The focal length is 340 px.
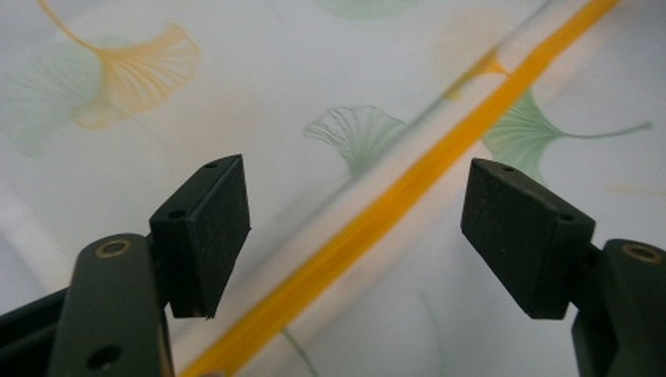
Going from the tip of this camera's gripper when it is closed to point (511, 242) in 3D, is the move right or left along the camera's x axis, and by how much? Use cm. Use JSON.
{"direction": "right", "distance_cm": 3.2}

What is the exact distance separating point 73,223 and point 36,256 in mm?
17

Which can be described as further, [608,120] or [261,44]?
[261,44]

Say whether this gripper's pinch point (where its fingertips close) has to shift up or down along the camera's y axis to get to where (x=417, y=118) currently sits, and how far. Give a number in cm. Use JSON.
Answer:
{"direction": "up", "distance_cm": 3.5}

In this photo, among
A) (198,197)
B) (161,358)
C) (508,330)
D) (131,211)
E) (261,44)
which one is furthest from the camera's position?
(261,44)

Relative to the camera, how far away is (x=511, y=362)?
0.102 metres

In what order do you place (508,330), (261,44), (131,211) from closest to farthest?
(508,330)
(131,211)
(261,44)

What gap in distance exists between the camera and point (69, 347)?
4.8cm

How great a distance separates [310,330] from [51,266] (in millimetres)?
102

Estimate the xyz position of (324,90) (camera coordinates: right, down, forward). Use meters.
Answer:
(-0.003, -0.042, 0.148)

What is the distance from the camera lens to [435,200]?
125 mm

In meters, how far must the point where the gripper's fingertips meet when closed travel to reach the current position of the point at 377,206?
0.014

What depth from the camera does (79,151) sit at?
0.144 m

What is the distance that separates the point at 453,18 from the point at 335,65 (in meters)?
0.062

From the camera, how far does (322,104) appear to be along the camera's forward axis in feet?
0.476

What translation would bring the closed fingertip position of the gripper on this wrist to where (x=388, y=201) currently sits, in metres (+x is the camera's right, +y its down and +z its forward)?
(0.010, -0.001, 0.013)

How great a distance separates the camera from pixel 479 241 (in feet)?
0.300

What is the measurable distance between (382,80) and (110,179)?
0.396ft

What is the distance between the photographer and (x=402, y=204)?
0.410 feet

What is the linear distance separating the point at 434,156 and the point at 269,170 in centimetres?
6.5

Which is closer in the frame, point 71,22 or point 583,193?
point 583,193

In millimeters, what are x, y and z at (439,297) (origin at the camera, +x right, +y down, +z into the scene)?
(35, 36, 111)

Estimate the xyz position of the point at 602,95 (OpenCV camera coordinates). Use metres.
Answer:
(0.111, -0.038, 0.139)

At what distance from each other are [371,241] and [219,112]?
3.37 inches

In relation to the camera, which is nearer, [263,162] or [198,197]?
[198,197]

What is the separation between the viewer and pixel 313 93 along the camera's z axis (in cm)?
14.8

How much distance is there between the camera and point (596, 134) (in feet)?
0.432
